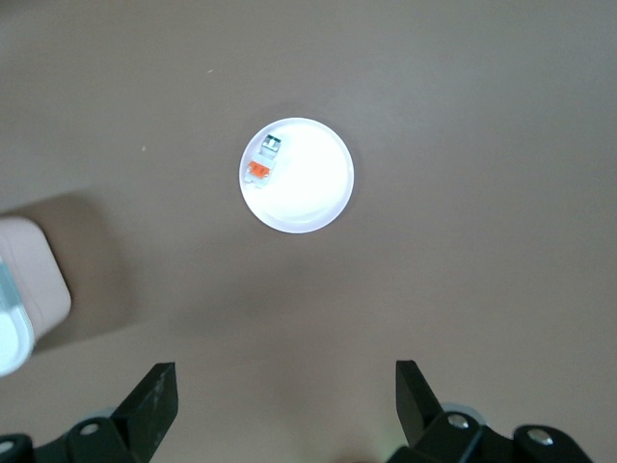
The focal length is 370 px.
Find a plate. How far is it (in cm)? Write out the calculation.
Position in the image: (305, 195)
Edges: (239, 175), (353, 175)
Apparent size = 353 − 239 = 114 px
Actual size ≈ 18.4 cm
Depth = focal length × actual size ÷ apparent size = 370 × 18.4 ÷ 114 = 59.7 cm
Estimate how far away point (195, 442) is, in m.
0.713
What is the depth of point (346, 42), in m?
0.578
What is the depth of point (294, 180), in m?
0.615
